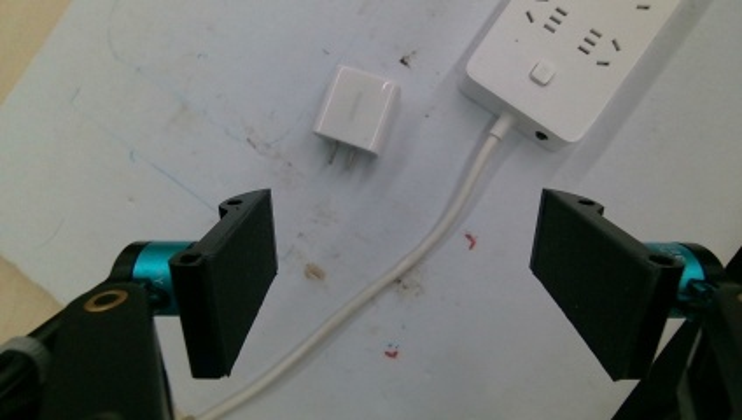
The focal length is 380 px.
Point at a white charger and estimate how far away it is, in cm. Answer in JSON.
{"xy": [361, 98], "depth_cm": 25.1}
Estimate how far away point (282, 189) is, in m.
0.278
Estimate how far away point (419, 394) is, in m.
0.264
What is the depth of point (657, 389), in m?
0.250
